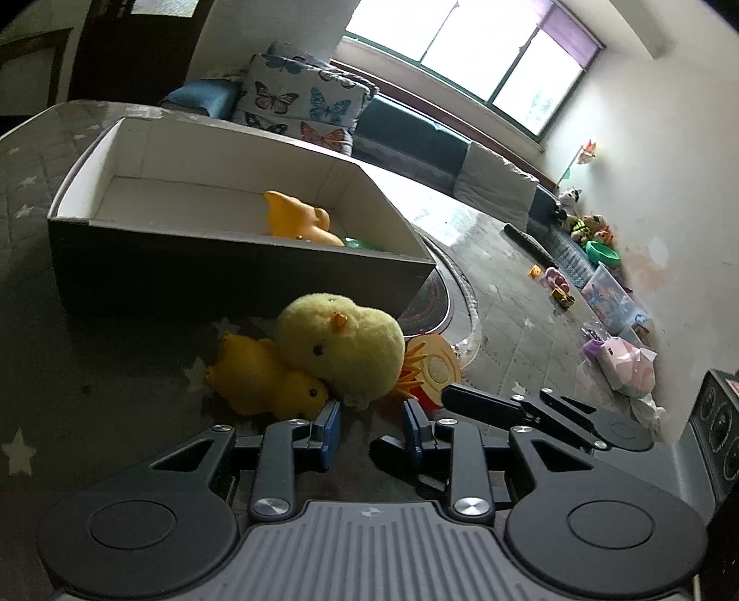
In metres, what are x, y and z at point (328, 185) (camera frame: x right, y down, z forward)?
(-0.053, -0.163, 0.378)

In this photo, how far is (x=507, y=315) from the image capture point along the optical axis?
0.434 metres

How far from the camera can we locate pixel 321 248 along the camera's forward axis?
209 mm

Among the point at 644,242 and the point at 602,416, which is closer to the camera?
the point at 602,416

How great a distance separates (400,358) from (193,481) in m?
0.146

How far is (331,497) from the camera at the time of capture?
0.571 ft

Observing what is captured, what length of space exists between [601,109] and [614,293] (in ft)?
5.496

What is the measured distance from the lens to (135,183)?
0.260 m

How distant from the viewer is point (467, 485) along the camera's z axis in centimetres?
7.0

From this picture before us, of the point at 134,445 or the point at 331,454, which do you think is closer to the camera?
the point at 331,454

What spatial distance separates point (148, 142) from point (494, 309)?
445 millimetres

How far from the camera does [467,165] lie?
1.906m

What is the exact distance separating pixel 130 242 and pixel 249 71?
164.6cm

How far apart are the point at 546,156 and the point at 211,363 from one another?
3269 mm

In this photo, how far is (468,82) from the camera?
2.231 meters

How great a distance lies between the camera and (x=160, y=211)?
255 millimetres

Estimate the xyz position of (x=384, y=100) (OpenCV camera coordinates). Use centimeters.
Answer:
(6.3, -126.5, 164.0)

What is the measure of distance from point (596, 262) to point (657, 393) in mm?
942

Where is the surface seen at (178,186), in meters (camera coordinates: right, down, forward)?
(-0.200, -0.142, 0.290)

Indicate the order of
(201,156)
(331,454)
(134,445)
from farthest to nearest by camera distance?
(201,156)
(134,445)
(331,454)

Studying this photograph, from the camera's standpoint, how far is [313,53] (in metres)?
1.442

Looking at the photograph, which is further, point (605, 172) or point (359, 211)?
point (605, 172)

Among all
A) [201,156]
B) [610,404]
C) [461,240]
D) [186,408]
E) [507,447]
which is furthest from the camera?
[461,240]
